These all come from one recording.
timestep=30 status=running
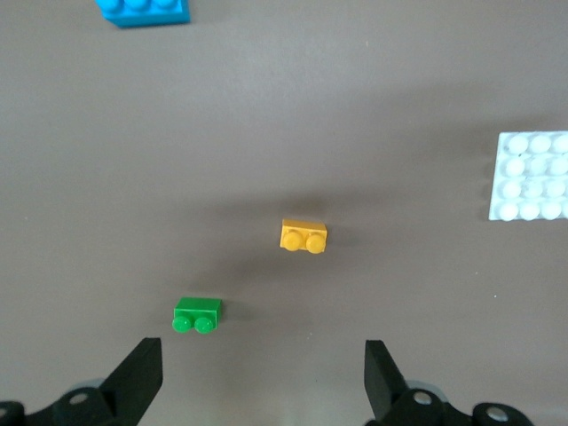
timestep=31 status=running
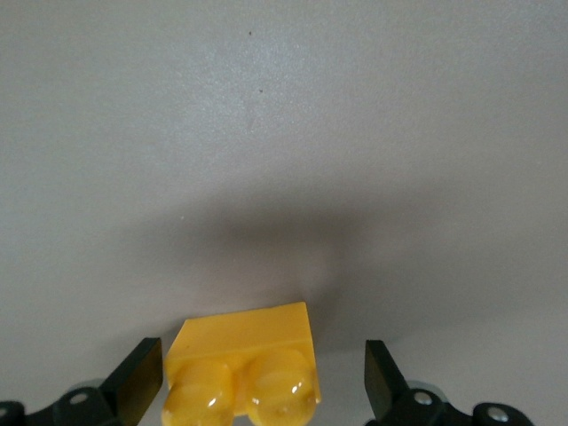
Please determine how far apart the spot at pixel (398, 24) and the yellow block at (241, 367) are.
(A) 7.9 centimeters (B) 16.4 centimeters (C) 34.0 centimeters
B

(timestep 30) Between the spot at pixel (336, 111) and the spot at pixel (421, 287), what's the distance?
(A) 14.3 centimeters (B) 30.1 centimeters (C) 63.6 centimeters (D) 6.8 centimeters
B

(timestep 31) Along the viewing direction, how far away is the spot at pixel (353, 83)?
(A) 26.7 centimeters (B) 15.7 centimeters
B

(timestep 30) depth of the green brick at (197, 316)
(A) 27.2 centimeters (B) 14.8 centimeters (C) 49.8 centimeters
C

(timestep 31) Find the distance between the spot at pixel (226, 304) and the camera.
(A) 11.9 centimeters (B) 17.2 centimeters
B

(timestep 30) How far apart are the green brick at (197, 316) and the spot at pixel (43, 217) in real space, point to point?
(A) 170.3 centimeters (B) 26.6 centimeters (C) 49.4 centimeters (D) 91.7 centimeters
B

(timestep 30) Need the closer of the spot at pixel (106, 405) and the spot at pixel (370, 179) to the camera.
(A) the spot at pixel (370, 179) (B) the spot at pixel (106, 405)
B

